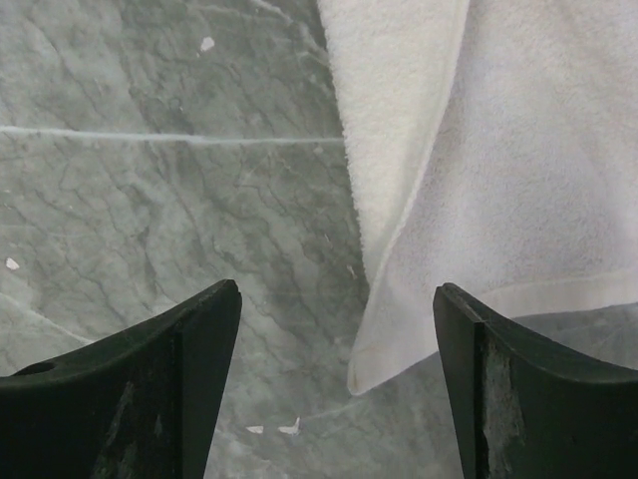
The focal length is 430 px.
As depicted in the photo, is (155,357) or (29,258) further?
(29,258)

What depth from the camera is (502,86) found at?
174 mm

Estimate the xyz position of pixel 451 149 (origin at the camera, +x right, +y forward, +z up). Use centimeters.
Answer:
(5.6, 17.7, 3.8)

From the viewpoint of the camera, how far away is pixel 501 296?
19.7cm

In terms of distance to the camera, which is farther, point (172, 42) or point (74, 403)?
point (172, 42)

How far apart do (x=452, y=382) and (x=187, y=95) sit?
0.13m

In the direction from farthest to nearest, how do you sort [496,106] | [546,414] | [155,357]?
[496,106] → [155,357] → [546,414]

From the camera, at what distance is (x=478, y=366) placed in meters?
0.09

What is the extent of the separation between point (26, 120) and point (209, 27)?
0.07 m

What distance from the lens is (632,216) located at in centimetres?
19.6

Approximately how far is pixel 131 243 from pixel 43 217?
3.1 centimetres

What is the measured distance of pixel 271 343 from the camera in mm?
189

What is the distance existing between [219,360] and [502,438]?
0.08 metres

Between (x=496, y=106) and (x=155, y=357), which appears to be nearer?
(x=155, y=357)

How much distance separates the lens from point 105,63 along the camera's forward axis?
15.6 cm

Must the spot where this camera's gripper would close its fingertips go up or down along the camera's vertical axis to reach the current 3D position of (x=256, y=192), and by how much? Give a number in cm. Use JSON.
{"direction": "up", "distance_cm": 3.7}

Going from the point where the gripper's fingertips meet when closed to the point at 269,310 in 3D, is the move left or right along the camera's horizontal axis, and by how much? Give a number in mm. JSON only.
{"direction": "left", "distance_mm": 27}

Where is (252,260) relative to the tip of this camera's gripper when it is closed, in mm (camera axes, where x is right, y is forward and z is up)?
(-33, 30, 9)

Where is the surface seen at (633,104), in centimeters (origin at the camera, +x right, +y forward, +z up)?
(14.1, 18.2, 6.1)

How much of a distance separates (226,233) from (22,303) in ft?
0.27

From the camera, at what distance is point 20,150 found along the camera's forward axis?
15.9 cm

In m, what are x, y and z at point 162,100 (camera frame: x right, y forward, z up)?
(-0.056, 0.161, 0.050)

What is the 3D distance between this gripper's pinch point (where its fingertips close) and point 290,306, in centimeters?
4.2

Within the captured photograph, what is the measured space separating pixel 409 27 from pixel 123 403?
0.16 metres

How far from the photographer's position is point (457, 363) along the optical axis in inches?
4.30

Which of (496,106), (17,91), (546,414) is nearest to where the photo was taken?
(546,414)

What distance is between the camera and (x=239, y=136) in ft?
0.55
